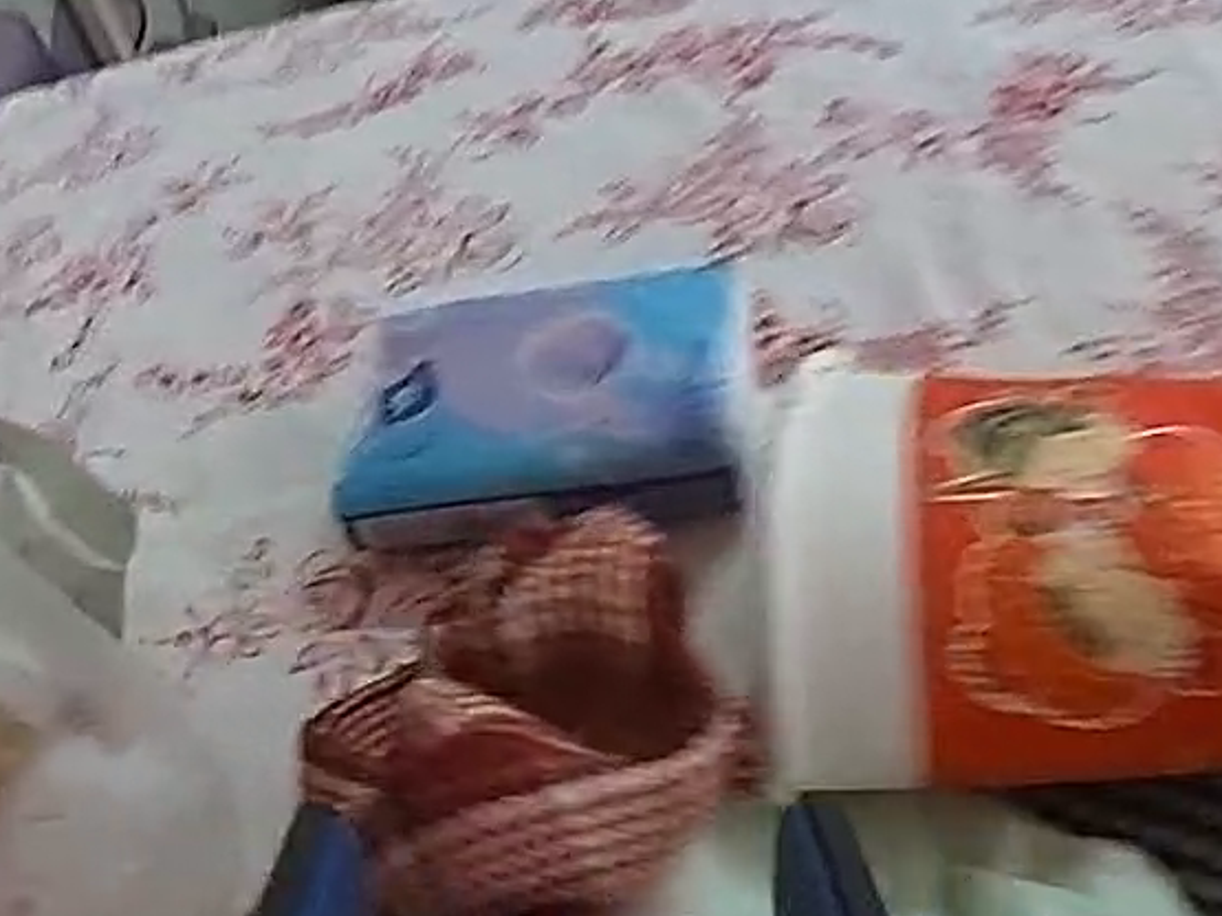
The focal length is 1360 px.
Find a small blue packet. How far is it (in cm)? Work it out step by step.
Position in the image: (573, 397)
Endpoints: (362, 426), (752, 385)
Span in the image = sqrt((752 - 362)^2 + (426 - 385)^2) = 392 px
Actual span ≈ 7.1 cm
Depth = focal length * actual span / span in the image = 1360 * 7.1 / 392 = 24.6 cm
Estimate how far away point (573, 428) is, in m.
0.23
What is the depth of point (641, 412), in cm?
22.7
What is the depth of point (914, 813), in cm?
16.2
